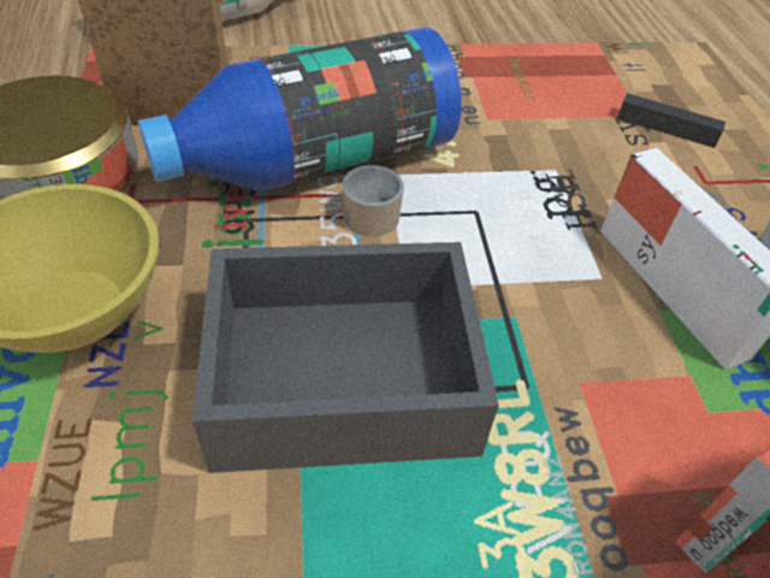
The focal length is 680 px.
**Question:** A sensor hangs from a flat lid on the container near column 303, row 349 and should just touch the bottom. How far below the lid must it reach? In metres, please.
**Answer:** 0.032

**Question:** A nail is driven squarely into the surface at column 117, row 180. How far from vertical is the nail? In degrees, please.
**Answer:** 90

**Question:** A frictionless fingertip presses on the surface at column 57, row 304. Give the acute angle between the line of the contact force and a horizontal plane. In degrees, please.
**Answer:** 90

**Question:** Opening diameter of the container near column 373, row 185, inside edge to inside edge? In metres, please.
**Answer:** 0.027

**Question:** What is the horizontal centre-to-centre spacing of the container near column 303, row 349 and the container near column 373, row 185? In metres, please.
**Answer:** 0.101

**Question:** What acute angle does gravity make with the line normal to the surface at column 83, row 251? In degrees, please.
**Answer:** 52

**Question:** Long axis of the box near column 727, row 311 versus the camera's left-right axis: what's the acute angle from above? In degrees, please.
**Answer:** 66

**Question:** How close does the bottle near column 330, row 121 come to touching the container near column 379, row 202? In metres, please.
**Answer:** 0.006

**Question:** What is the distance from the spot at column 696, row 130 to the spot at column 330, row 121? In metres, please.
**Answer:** 0.228

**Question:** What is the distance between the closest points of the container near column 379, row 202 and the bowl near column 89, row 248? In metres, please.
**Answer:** 0.093

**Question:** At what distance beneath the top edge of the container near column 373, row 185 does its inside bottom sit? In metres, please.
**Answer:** 0.018

